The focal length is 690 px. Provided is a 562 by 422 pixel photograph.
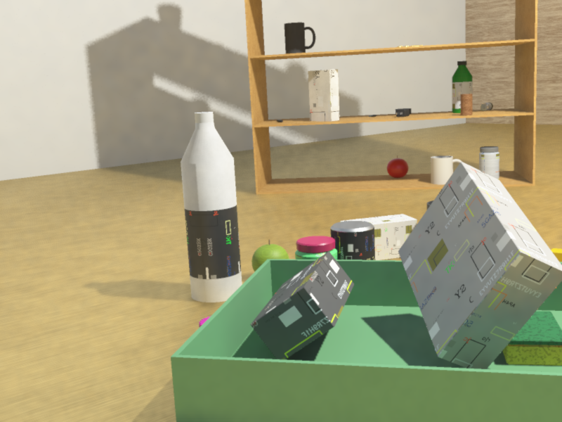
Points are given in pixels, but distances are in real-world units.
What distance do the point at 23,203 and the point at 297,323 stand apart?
1.697m

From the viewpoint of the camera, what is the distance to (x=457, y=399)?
663 mm

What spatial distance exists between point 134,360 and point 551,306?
60.3cm

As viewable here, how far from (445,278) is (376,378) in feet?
0.705

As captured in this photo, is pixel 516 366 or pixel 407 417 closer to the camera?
pixel 407 417

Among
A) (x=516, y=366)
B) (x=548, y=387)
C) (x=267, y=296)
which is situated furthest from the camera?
(x=267, y=296)

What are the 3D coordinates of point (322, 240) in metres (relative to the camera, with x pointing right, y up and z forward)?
(0.067, -0.049, 1.122)

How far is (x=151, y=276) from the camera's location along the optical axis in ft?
4.338

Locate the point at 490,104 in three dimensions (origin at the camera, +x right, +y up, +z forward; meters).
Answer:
(0.700, 0.355, 2.300)

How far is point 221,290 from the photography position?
3.754ft

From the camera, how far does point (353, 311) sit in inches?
41.46

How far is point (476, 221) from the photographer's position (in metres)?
0.831

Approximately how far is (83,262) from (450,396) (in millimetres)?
988

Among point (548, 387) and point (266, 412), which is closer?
point (548, 387)

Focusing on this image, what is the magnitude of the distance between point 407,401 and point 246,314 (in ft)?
1.138

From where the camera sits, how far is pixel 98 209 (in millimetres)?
2111

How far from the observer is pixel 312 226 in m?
1.692

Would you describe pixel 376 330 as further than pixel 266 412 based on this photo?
Yes

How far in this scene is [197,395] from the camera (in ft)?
2.396

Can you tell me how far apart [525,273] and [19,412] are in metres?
0.587

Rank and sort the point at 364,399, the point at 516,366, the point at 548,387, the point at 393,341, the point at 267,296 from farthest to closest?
the point at 267,296 → the point at 393,341 → the point at 516,366 → the point at 364,399 → the point at 548,387

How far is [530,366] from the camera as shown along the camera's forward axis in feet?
2.717

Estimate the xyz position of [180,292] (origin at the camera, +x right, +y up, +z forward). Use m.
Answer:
(-0.176, -0.144, 1.208)
